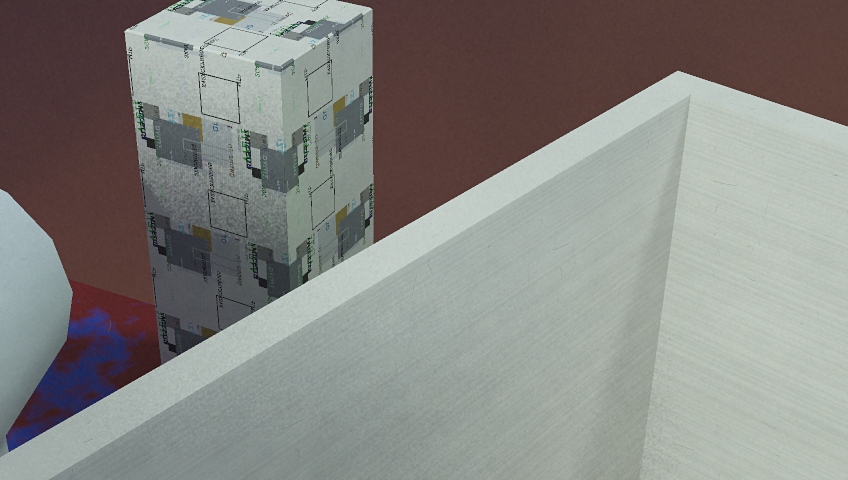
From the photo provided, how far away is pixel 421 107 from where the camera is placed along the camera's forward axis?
261.6 centimetres

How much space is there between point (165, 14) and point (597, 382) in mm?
231

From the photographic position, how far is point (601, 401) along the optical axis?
445 mm

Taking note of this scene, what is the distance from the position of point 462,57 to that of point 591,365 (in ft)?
8.000

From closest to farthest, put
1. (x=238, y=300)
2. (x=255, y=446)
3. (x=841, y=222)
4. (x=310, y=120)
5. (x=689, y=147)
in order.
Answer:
(x=255, y=446), (x=841, y=222), (x=689, y=147), (x=310, y=120), (x=238, y=300)

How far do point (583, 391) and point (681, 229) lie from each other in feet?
0.206

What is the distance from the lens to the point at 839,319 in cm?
40.9

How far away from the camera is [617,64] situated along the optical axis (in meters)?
2.809

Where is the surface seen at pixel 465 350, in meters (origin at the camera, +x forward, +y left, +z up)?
(0.363, -0.011, -0.030)

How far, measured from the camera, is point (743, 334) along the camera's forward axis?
1.432ft

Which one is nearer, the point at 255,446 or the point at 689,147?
the point at 255,446

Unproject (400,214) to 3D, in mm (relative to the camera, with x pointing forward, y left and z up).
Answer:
(2259, 40, 44)

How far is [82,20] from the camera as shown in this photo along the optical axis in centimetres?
297.0

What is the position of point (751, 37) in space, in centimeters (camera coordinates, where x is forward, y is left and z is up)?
(294.7, -73.2, 45.3)

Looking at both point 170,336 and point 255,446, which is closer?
point 255,446

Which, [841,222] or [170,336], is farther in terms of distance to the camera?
[170,336]

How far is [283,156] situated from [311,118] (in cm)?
2.1

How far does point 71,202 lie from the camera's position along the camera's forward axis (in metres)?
2.276

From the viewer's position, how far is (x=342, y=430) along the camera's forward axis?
331mm

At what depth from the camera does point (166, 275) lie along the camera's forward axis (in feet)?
1.869

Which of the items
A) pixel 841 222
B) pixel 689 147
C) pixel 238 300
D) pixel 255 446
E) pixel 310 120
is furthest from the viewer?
pixel 238 300

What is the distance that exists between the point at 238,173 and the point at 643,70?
235.1 centimetres

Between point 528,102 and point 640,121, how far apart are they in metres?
2.265
